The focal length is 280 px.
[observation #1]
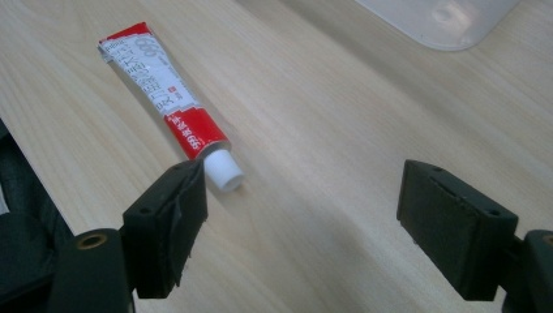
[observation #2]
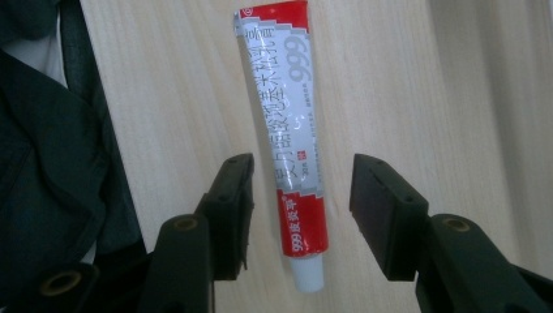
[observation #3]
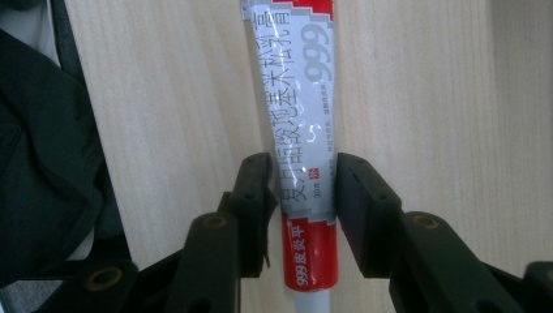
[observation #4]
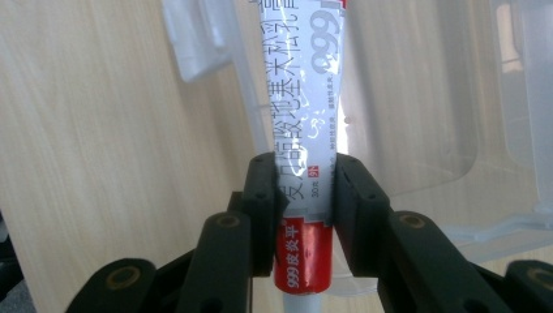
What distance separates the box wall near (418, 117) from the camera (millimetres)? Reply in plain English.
About 236 mm.
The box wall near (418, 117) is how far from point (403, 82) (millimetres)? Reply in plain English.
About 32 mm, straight-line.
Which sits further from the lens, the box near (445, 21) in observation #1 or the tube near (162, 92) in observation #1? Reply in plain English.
It would be the box.
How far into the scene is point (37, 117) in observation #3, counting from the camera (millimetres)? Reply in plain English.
It's roughly 193 mm from the lens.
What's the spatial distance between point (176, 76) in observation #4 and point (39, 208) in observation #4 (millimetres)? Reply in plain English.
roughly 152 mm
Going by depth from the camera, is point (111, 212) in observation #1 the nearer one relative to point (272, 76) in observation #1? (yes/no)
Yes.
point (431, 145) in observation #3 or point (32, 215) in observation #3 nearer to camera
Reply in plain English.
Point (431, 145) in observation #3 is nearer the lens.
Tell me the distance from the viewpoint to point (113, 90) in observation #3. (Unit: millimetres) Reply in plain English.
109 mm or so.
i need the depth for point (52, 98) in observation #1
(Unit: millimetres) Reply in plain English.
It's roughly 164 mm from the lens.
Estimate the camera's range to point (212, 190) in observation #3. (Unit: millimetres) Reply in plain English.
Somewhere near 116 mm.
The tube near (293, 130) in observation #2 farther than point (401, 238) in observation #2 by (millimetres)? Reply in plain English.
Something like 45 mm.
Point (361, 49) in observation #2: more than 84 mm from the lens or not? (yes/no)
Yes.
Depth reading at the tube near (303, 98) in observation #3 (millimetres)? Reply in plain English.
Roughly 79 mm.
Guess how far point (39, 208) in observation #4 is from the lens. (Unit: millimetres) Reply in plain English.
Looks like 223 mm.
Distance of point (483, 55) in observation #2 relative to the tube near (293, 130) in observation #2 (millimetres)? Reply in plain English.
My estimate is 100 mm.
